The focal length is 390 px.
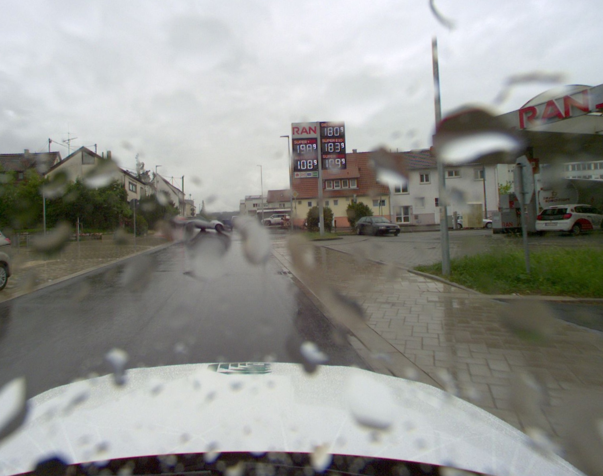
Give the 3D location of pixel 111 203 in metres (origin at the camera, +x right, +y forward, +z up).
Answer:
(-18.88, 35.68, 3.33)

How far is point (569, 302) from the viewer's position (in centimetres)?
720

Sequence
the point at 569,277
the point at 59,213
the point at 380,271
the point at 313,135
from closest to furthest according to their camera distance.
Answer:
1. the point at 569,277
2. the point at 380,271
3. the point at 313,135
4. the point at 59,213

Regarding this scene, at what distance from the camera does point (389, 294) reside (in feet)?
25.3

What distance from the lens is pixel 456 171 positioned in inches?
1947

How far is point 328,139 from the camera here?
2558cm

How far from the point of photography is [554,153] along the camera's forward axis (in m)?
26.0

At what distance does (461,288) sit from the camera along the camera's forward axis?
27.0 ft

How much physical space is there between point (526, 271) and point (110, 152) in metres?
47.0

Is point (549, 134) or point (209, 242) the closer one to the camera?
point (549, 134)

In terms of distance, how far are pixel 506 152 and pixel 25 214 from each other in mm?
40547

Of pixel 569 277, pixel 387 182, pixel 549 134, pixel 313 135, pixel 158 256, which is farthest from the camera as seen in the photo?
pixel 387 182

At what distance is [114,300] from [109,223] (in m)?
32.6

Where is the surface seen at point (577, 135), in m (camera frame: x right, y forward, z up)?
(12.48, 20.50, 4.83)

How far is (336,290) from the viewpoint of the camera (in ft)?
27.0

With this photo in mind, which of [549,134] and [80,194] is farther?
[80,194]

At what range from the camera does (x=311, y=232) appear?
2765 centimetres

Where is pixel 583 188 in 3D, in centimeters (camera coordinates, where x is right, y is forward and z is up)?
(1688, 2735, 312)

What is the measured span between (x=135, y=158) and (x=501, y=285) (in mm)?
57909

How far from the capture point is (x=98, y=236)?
34131 mm

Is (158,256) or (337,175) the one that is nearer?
(158,256)

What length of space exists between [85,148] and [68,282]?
36238mm

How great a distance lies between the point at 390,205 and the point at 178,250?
28.8 meters
